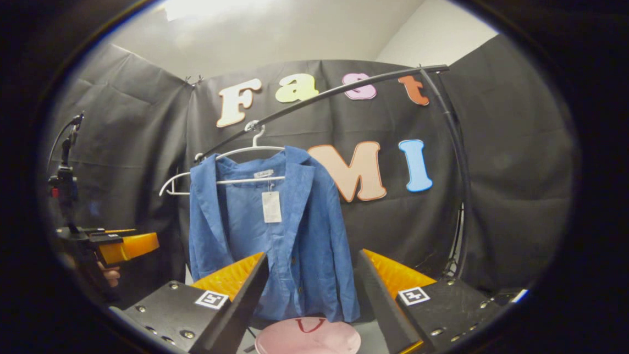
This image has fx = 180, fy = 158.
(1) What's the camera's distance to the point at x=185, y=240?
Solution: 64.3 cm
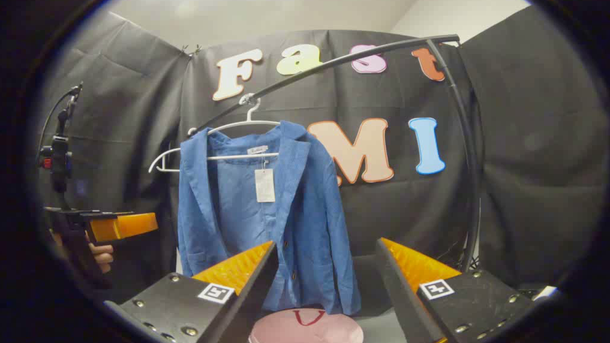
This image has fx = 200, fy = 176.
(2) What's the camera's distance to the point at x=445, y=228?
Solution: 75.7 cm
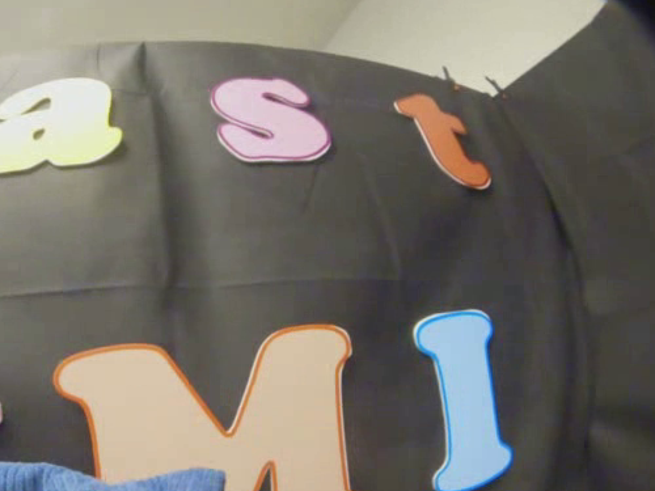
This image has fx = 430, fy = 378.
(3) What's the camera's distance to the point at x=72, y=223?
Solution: 44.4 cm
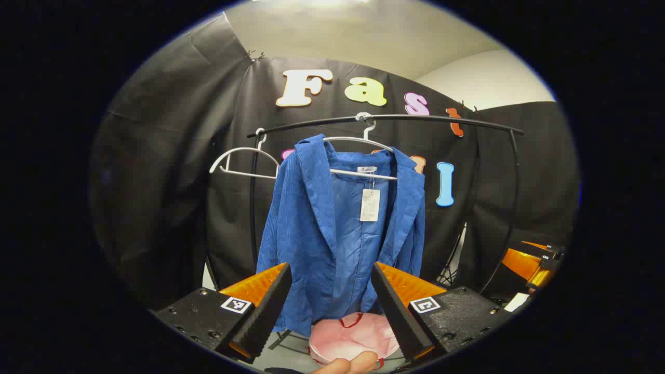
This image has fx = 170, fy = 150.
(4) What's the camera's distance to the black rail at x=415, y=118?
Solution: 34.4 cm
